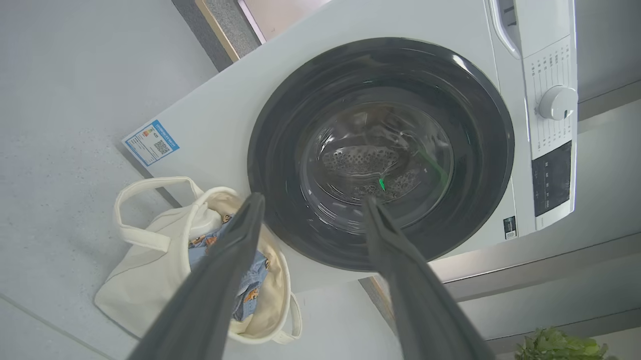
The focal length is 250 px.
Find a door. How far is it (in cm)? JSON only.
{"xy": [481, 150], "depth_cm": 44.4}
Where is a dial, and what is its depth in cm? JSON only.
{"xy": [556, 102], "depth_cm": 39.0}
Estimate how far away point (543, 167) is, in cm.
47.1
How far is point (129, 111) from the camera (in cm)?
61.4
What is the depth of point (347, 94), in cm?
43.4
